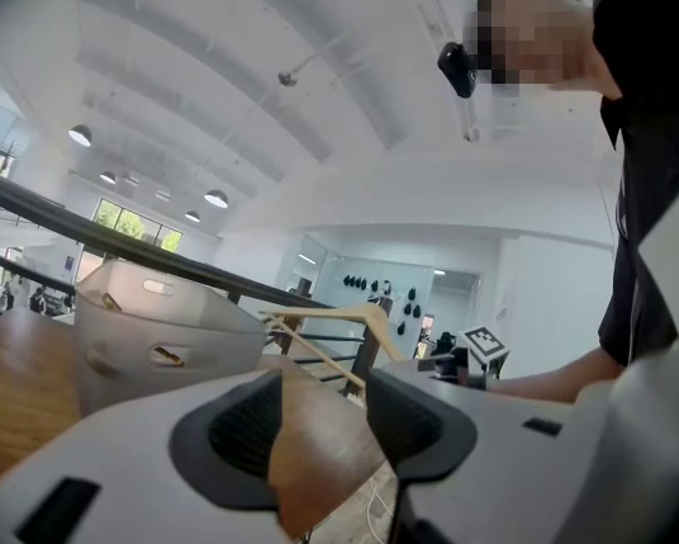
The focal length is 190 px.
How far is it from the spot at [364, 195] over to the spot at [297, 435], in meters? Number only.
2.85

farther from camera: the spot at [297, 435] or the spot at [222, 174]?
spot at [222, 174]

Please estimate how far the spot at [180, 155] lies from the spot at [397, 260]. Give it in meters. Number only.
5.98

